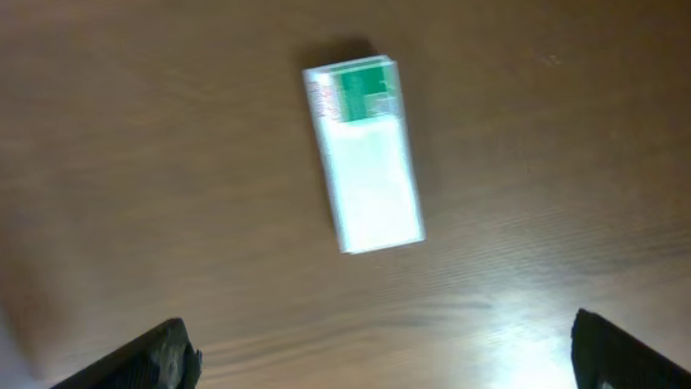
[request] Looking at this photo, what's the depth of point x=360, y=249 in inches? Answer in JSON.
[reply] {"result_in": 10.9}
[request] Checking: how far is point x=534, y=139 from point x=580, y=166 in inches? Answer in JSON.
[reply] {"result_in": 1.7}
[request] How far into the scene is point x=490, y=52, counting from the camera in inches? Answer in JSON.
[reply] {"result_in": 11.0}
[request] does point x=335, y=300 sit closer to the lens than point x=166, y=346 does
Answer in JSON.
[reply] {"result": false}
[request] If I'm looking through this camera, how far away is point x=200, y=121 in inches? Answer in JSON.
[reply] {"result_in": 11.2}
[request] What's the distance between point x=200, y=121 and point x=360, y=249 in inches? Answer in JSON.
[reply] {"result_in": 5.5}
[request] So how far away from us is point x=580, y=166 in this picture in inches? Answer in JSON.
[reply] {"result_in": 11.6}
